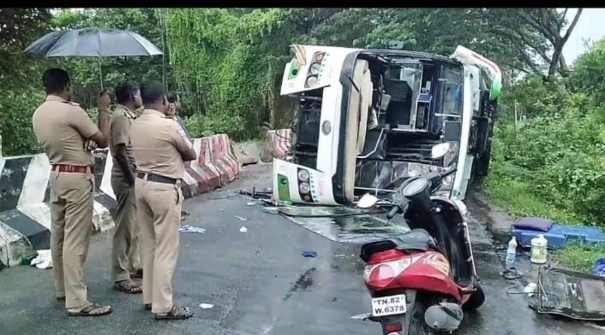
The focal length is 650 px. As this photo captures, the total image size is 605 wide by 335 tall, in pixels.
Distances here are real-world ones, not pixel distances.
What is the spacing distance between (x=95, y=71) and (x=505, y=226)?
15285 mm

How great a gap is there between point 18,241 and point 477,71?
7.53 m

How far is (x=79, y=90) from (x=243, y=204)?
37.2 ft

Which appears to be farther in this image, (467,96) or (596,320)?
(467,96)

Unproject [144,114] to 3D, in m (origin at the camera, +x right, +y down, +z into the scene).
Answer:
(-1.21, -0.41, 4.97)

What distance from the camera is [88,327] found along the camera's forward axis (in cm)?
486

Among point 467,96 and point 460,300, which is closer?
point 460,300

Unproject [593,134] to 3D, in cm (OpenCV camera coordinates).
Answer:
(551, -62, 1228)

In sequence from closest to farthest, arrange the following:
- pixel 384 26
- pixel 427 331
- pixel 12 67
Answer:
pixel 427 331
pixel 12 67
pixel 384 26

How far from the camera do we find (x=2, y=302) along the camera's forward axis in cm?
541

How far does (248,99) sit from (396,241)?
67.4 feet

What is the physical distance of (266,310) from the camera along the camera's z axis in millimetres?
5332

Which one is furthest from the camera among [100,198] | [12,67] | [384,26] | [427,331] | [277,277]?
[384,26]

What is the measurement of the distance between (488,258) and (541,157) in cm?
647

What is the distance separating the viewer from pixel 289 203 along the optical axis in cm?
983

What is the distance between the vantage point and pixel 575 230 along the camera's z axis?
7652 millimetres

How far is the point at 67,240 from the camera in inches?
201

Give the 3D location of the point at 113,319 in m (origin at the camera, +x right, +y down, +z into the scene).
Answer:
(-1.46, 1.18, 5.03)

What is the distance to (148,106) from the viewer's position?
499 cm

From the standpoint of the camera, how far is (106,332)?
4.77 m

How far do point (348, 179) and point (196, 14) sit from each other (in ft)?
54.7

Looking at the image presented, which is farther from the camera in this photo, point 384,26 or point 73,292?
point 384,26

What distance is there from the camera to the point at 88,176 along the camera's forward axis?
5.16m
